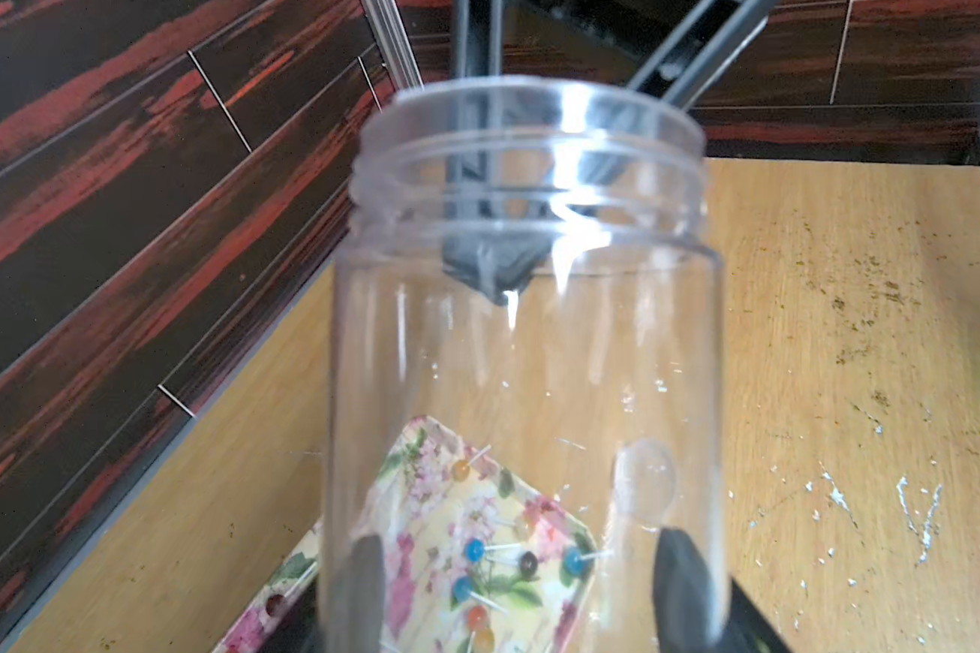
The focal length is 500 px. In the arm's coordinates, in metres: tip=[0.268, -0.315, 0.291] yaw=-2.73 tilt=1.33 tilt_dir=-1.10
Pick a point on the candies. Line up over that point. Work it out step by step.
Candies: pixel (474, 549)
Going straight down, the gripper lands at: (511, 558)
Offset right in the picture ≈ 0.006 m (measured in the arm's xy plane; from this camera angle, the point appears left of the landing spot)
Offset up in the picture ≈ -0.014 m
Picture right, in the arm's axes = (cos(yaw), sin(yaw)) = (cos(-2.73), sin(-2.73)) = (-0.916, -0.400)
Picture up, in the arm's axes = (-sin(yaw), cos(yaw)) = (0.400, -0.916)
Move = offset right × picture right + offset up × picture up = 0.006 × (-0.916, -0.400) + (-0.014) × (0.400, -0.916) = (-0.011, 0.010) m
Goal = tip + move = (0.268, -0.315) + (-0.011, 0.010) = (0.257, -0.305) m
Distance to move = √((-0.011)² + 0.010²) = 0.015 m
Lined up already (within 0.02 m)? 0.015 < 0.02, so yes
